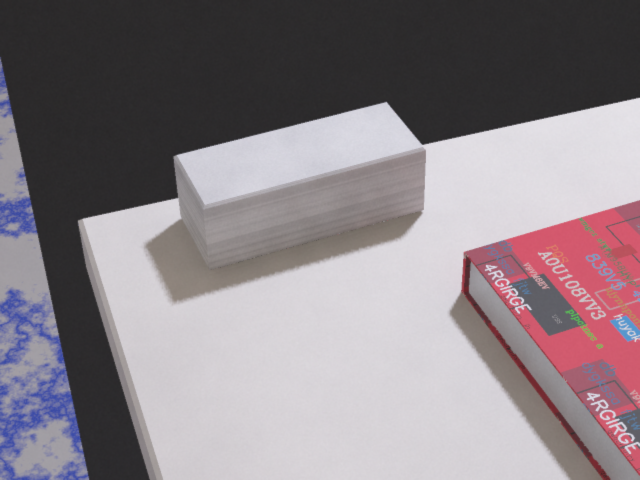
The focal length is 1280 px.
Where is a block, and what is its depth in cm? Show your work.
Position in the image: (299, 184)
Endpoints: (180, 215), (425, 153)
Span in the image = sqrt((425 - 180)^2 + (215 - 153)^2) = 253 px
Actual span ≈ 10.5 cm
Depth = focal length * actual span / span in the image = 1280 * 10.5 / 253 = 53.1 cm
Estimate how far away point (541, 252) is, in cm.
49.0
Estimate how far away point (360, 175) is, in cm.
51.9
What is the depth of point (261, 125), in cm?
84.8
